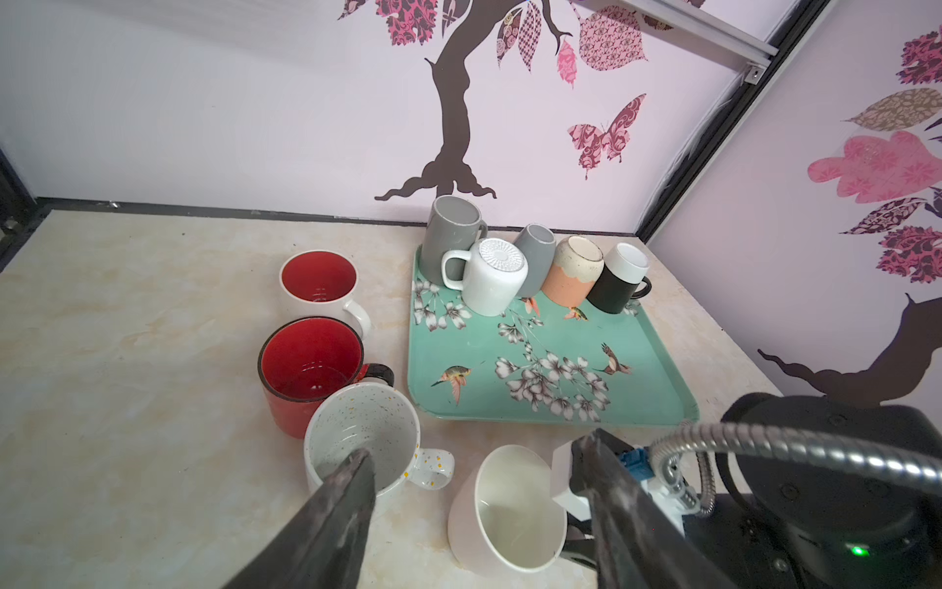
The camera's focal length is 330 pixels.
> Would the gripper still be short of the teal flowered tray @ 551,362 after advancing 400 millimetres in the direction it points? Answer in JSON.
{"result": false}
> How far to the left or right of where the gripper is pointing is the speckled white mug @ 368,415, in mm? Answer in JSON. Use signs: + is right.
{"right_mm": -106}
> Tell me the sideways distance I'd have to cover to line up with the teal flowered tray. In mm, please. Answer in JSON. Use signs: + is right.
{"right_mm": 114}
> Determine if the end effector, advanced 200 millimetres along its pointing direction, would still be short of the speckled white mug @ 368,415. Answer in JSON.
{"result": false}
